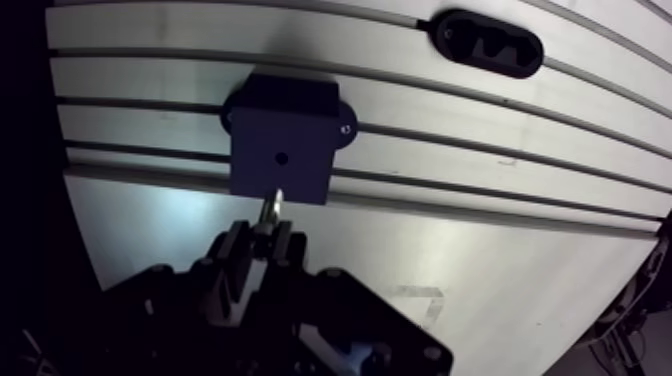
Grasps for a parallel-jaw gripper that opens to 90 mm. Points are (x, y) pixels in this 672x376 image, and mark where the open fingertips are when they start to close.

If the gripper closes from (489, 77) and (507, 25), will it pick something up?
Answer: Yes

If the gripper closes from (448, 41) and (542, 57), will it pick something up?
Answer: Yes

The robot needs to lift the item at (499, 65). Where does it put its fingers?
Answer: [[494, 81], [510, 23]]

